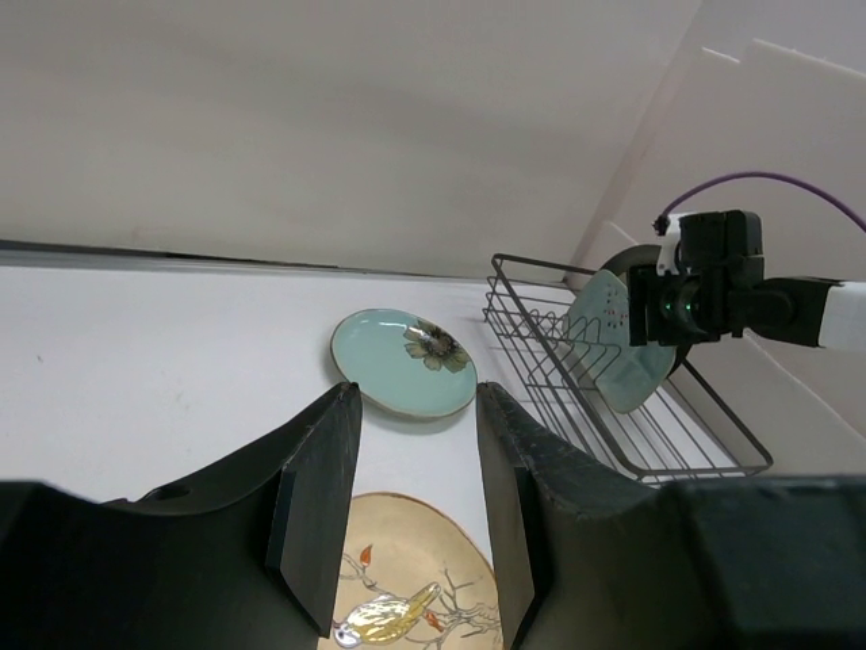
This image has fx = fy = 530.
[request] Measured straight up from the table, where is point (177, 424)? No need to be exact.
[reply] approximately 0 centimetres
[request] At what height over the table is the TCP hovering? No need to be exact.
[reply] approximately 34 centimetres
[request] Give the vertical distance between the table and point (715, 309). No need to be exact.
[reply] approximately 27 centimetres
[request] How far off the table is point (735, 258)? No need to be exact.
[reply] approximately 31 centimetres
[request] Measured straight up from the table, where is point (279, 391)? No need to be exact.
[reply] approximately 0 centimetres
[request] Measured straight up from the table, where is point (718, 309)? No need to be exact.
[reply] approximately 27 centimetres
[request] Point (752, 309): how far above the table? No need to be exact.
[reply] approximately 29 centimetres
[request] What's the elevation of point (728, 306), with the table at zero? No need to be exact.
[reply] approximately 28 centimetres
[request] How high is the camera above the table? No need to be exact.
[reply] approximately 43 centimetres
